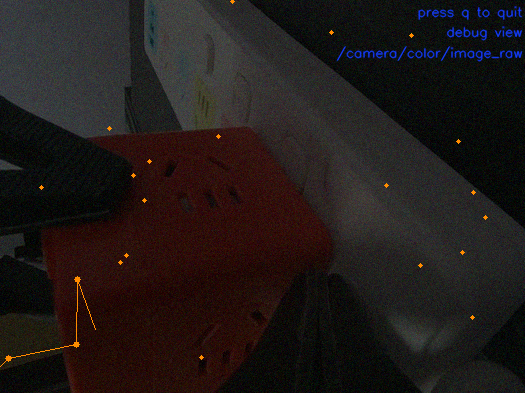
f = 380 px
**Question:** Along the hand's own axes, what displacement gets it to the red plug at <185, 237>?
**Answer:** 0.029 metres left; 0.022 metres up; 0.006 metres back.

